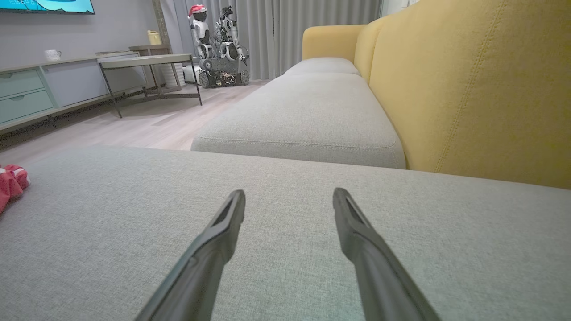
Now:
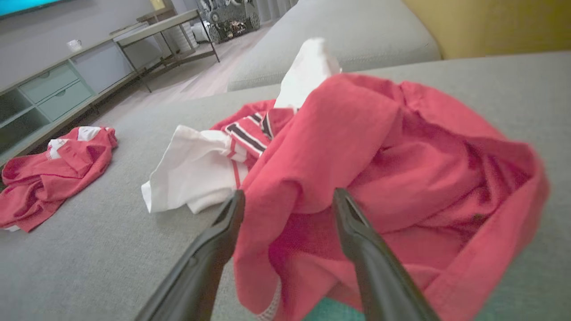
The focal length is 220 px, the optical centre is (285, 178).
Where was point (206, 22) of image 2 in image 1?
[198, 67]
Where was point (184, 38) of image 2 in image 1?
[173, 75]
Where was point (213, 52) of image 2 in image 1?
[197, 95]
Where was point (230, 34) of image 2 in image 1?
[219, 83]
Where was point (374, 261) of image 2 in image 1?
on the gripper
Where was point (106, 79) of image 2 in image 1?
[75, 94]
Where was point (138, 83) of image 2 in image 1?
[111, 106]
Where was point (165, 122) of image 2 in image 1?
[96, 176]
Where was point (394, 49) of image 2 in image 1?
[364, 142]
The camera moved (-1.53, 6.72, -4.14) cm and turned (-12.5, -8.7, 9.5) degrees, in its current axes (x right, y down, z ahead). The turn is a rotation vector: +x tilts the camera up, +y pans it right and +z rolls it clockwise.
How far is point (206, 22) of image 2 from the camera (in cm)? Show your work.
In image 1: (198, 67)
Lens distortion: small
With the camera's turn undone = (198, 67) rotated by (12.5, 8.7, -9.5) degrees = (203, 23)
Parallax in x = 203 - 206 = -3 px, too small to triangulate
Depth by eye ≈ 298.9 cm
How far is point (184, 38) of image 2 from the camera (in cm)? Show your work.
In image 1: (173, 75)
Lens distortion: small
With the camera's turn undone = (173, 75) rotated by (12.5, 8.7, -9.5) degrees = (182, 39)
Parallax in x = 182 - 184 = -2 px, too small to triangulate
Depth by eye ≈ 283.8 cm
